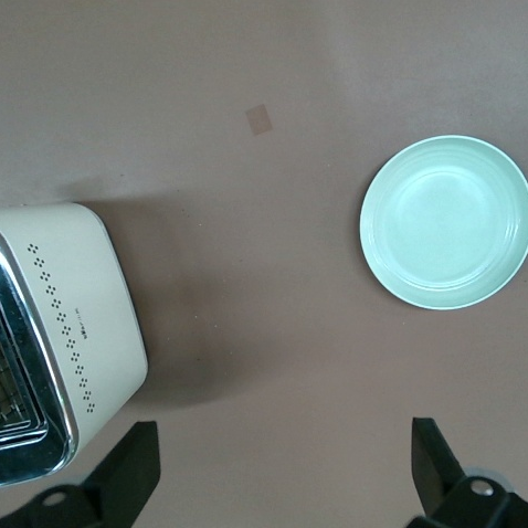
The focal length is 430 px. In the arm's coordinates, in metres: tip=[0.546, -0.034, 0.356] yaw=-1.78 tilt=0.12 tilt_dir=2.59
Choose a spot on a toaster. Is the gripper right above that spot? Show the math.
Toaster: at (80, 318)
Spot straight below the gripper: (318, 258)
Error right in the image ≈ -0.228 m
Error up in the image ≈ -0.031 m
Image right, in the arm's axes = (cos(yaw), sin(yaw)) = (cos(-1.78), sin(-1.78)) = (-0.208, -0.978)
Image up, in the arm's axes = (-sin(yaw), cos(yaw)) = (0.978, -0.208)
Move = error right · image right + error up · image up = -0.228 · (-0.208, -0.978) + (-0.031) · (0.978, -0.208) = (0.017, 0.229) m
Target = tip + move = (0.546, -0.034) + (0.017, 0.229) = (0.563, 0.195) m
Distance to move = √(0.017² + 0.229²) = 0.230 m
Lined up (within 0.02 m)? 0.230 ≥ 0.02, so no
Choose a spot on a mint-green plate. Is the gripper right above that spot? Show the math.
Mint-green plate: at (446, 220)
Spot straight below the gripper: (318, 258)
Error right in the image ≈ 0.152 m
Error up in the image ≈ 0.044 m
Image right, in the arm's axes = (cos(yaw), sin(yaw)) = (cos(-1.78), sin(-1.78)) = (-0.208, -0.978)
Image up, in the arm's axes = (-sin(yaw), cos(yaw)) = (0.978, -0.208)
Move = error right · image right + error up · image up = 0.152 · (-0.208, -0.978) + 0.044 · (0.978, -0.208) = (0.011, -0.158) m
Target = tip + move = (0.546, -0.034) + (0.011, -0.158) = (0.557, -0.192) m
Distance to move = √(0.011² + (-0.158)²) = 0.158 m
Lined up (within 0.02 m)? 0.158 ≥ 0.02, so no
